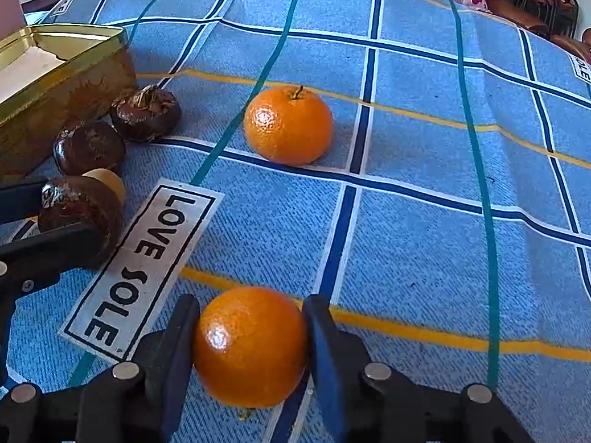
required jaw opening for the small orange at (251, 332): 33 millimeters
Euclidean distance the small orange at (251, 332) to the blue checked cloth at (498, 216): 151 millimeters
